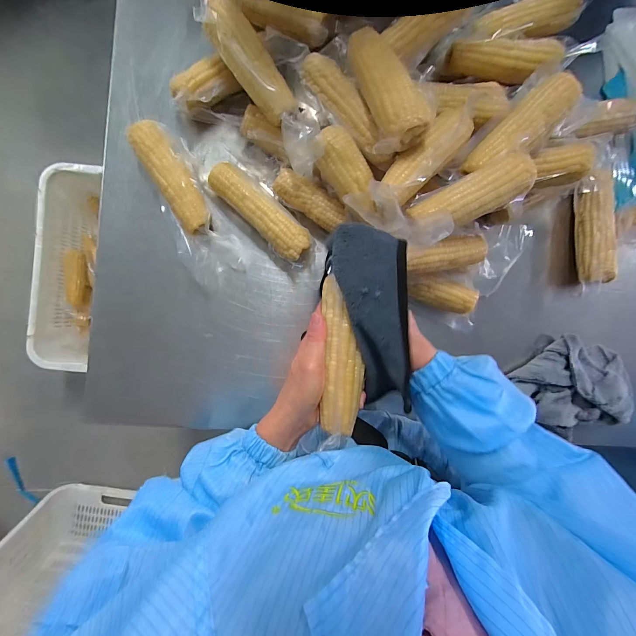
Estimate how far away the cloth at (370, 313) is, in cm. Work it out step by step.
Endpoints: (362, 223), (368, 404)
Real size ≈ 18.4 cm
Apparent size = √((368 − 362)² + (404 − 223)²) = 181 px
Focal length ≈ 310 px
Depth = focal length × real size / apparent size = 310 × 18.4 / 181 = 31.5 cm
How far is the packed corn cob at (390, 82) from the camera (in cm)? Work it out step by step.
Endpoints: (366, 27), (407, 149)
Real size ≈ 14.8 cm
Apparent size = √((407 − 366)² + (149 − 27)²) = 129 px
Depth = focal length × real size / apparent size = 310 × 14.8 / 129 = 35.6 cm
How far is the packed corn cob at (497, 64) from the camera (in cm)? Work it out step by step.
Endpoints: (445, 60), (560, 62)
Real size ≈ 16.9 cm
Apparent size = √((560 − 445)² + (62 − 60)²) = 115 px
Depth = focal length × real size / apparent size = 310 × 16.9 / 115 = 45.6 cm
